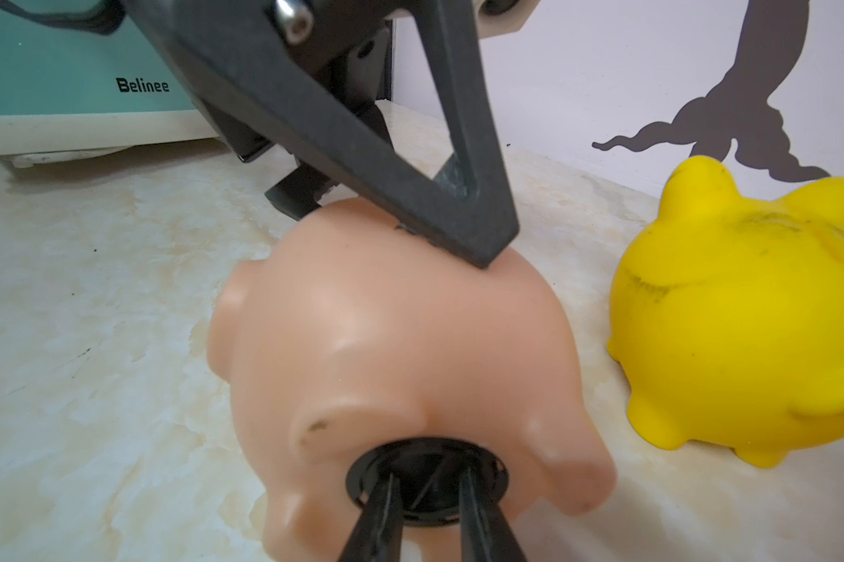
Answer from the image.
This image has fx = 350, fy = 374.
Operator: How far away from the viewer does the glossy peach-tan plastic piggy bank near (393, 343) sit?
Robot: Along the camera's viewing axis, the glossy peach-tan plastic piggy bank is 3.1 in out.
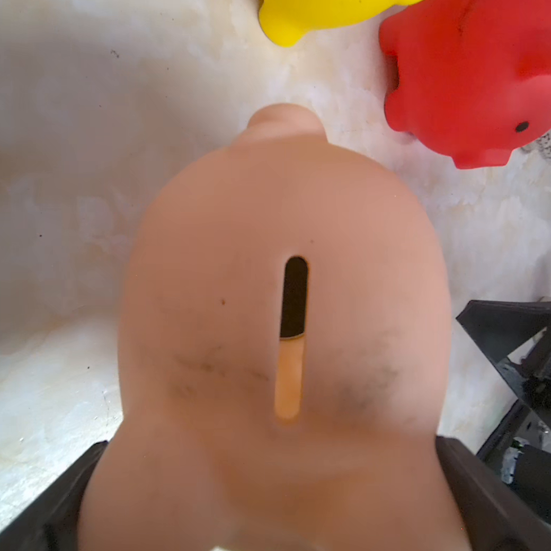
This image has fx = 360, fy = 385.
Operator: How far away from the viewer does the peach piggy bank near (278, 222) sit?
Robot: Along the camera's viewing axis, the peach piggy bank is 2.9 in out.
